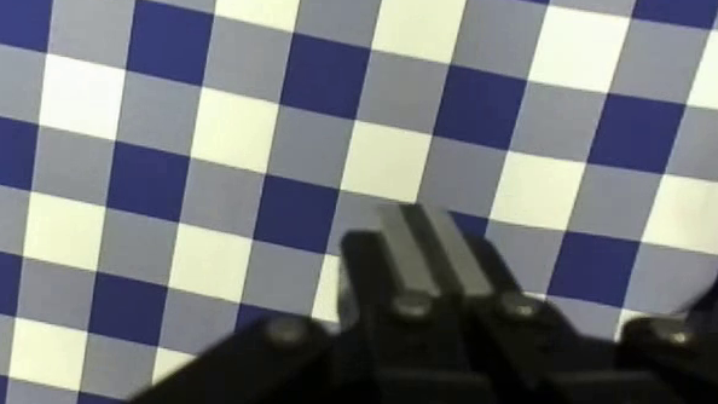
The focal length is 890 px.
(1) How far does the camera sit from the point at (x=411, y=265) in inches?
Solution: 5.9
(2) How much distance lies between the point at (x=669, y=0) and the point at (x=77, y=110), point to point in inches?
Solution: 12.9
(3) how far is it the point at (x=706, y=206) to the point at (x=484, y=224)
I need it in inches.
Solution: 4.9
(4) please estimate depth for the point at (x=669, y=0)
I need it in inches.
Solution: 19.4
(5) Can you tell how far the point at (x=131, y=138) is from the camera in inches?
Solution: 19.4
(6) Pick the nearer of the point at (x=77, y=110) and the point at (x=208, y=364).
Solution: point at (x=208, y=364)
